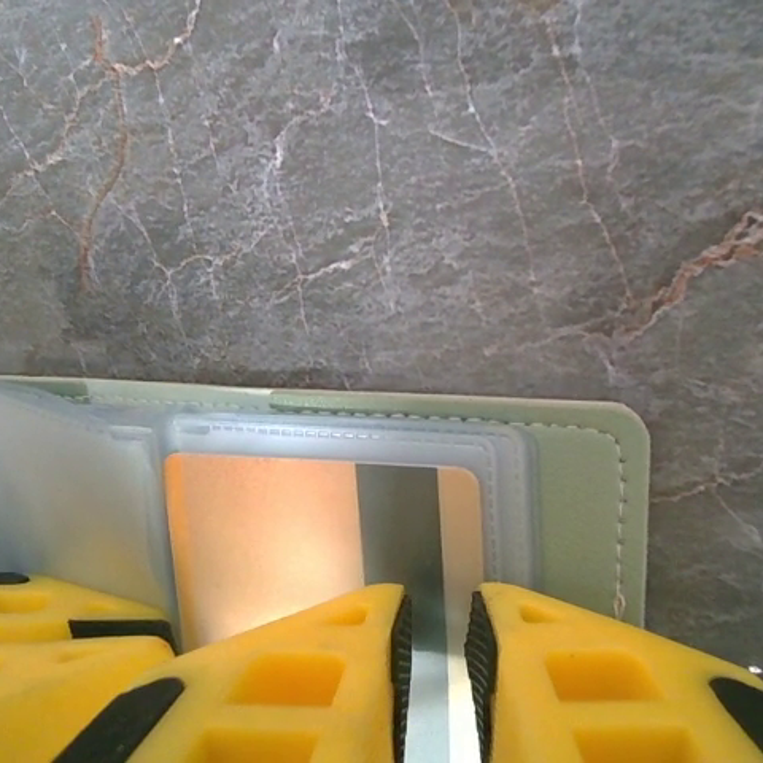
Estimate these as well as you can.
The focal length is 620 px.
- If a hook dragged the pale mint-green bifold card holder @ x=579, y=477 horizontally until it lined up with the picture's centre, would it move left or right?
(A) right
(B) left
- (B) left
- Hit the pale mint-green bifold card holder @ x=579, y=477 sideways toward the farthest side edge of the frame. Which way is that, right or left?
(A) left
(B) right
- (A) left
